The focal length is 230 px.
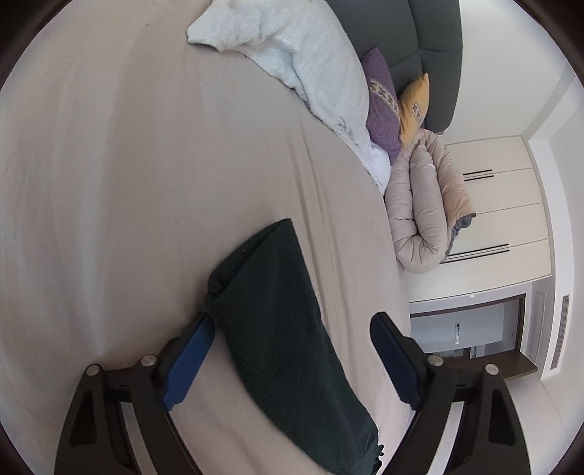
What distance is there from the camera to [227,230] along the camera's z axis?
0.14m

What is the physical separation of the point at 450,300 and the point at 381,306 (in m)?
2.15

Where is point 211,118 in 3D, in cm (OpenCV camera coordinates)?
(-5.8, -9.7, 13.7)

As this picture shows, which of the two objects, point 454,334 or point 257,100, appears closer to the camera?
point 257,100

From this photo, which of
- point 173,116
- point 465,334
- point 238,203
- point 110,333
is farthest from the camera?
point 465,334

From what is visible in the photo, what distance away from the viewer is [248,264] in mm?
136

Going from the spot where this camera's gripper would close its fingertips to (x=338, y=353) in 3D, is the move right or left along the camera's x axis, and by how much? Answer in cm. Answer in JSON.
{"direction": "right", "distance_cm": 5.6}

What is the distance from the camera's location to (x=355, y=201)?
0.41m

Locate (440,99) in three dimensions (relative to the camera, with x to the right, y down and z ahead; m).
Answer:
(0.913, -0.922, 0.898)

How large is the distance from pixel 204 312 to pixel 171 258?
0.03m

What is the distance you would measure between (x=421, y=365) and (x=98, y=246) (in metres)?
0.14

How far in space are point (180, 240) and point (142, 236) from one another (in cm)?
2.2

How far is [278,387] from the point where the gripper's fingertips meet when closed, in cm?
6.0

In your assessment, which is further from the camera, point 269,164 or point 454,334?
point 454,334

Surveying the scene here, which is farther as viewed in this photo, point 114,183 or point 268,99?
point 268,99

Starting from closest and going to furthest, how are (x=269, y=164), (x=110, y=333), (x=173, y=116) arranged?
1. (x=110, y=333)
2. (x=173, y=116)
3. (x=269, y=164)

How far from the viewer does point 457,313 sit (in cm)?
261.2

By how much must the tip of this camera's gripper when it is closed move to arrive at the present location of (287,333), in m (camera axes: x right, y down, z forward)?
(-0.002, 0.023, 0.020)

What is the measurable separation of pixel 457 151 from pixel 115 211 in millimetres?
2665

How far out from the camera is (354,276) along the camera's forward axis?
0.32m

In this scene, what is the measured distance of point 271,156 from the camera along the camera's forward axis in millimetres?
197

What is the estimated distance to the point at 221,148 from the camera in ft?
0.47

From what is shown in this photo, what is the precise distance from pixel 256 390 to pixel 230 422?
29 millimetres

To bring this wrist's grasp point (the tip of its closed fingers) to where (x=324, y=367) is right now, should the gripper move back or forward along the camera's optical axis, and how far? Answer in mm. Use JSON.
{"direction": "forward", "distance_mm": 38}

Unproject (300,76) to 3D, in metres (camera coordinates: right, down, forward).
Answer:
(0.014, -0.241, 0.242)

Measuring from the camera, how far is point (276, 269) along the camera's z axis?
157 mm

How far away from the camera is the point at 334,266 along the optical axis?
26.5 centimetres
